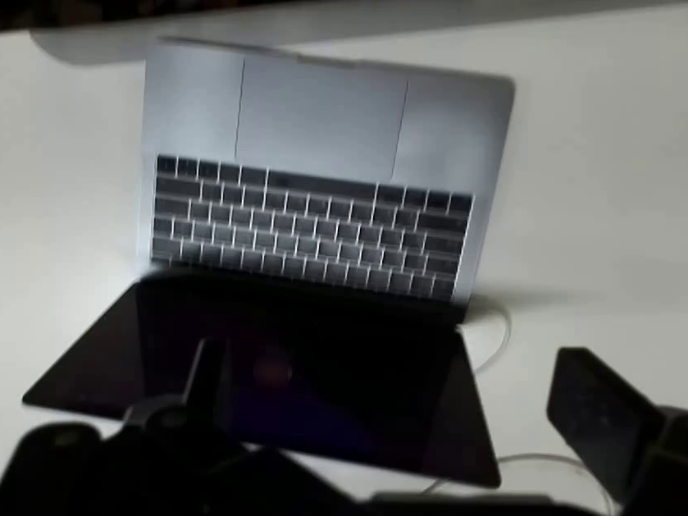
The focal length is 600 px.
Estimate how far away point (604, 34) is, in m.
0.467
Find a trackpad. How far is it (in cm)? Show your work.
Position in the image: (321, 111)
Endpoints: (240, 106), (398, 130)
Span in pixels = sqrt((398 - 240)^2 + (130 - 106)^2) = 160 px
Actual span: about 13.4 cm
Distance from the camera = focal length * actual span / span in pixels = 600 * 13.4 / 160 = 50.2 cm
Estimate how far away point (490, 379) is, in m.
0.555
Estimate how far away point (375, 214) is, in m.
0.518
